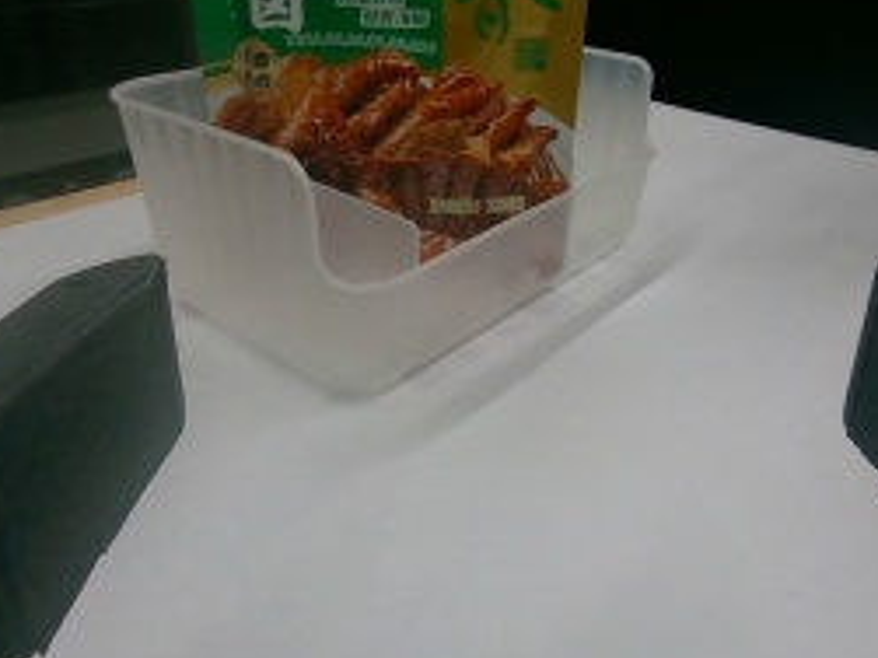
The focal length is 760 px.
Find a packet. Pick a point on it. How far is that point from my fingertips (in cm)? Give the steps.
Where the fingertips would meet: pixel (534, 355), depth ≈ 11.2 cm
Packet: pixel (390, 5), depth ≈ 29.5 cm
Forward = object depth − fingertip depth = 29.5 − 11.2 = 18.3 cm
Right of the fingertips ≈ -3.9 cm
Down from the fingertips ≈ -12.5 cm
Total distance = √(forward² + right² + down²) = √(18.3² + (-3.9)² + (-12.5)²) = 22.5 cm
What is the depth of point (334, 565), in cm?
21.1
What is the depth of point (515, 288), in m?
0.329
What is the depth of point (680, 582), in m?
0.211
